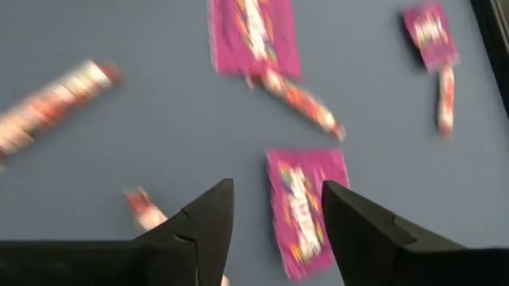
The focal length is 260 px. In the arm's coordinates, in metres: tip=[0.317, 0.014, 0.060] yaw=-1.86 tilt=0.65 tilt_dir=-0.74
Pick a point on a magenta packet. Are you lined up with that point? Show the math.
Magenta packet: at (302, 208)
Where the gripper would land if lowered vertically: (238, 193)
Gap right in the image ≈ 0.047 m
Gap up in the image ≈ -0.010 m
Image right, in the arm's axes = (cos(yaw), sin(yaw)) = (cos(-1.86), sin(-1.86)) = (-0.285, -0.958)
Image up, in the arm's axes = (-sin(yaw), cos(yaw)) = (0.958, -0.285)
Move = gap right × image right + gap up × image up = 0.047 × (-0.285, -0.958) + (-0.010) × (0.958, -0.285) = (-0.023, -0.042) m
Goal = tip + move = (0.317, 0.014) + (-0.023, -0.042) = (0.294, -0.028) m
Distance to move = √((-0.023)² + (-0.042)²) = 0.048 m
Lined up (within 0.02 m)? 0.048 ≥ 0.02, so no
